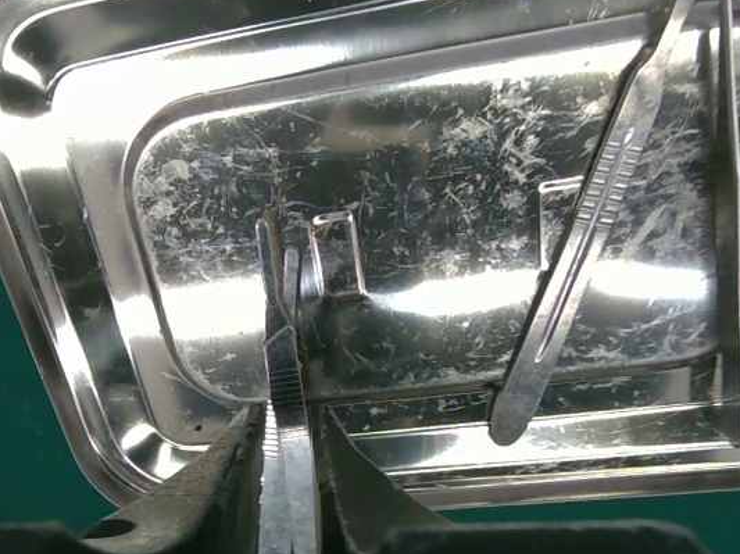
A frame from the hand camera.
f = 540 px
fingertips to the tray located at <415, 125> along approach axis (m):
0.046
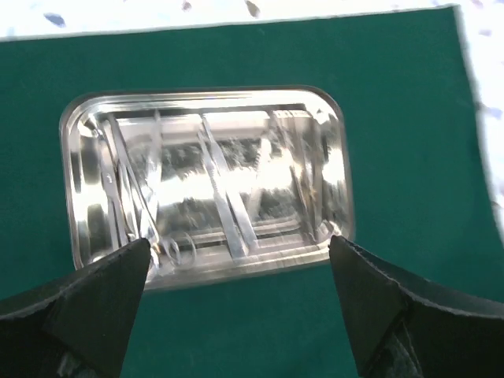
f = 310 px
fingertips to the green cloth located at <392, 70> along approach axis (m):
0.241
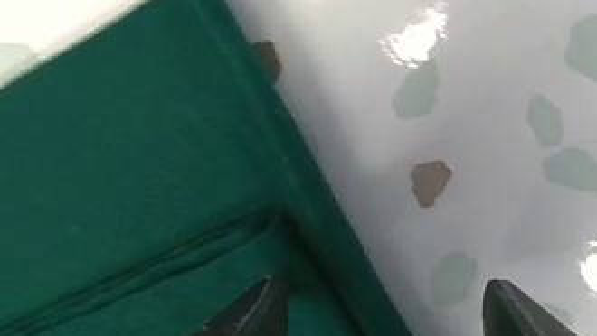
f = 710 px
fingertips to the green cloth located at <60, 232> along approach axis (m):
0.023
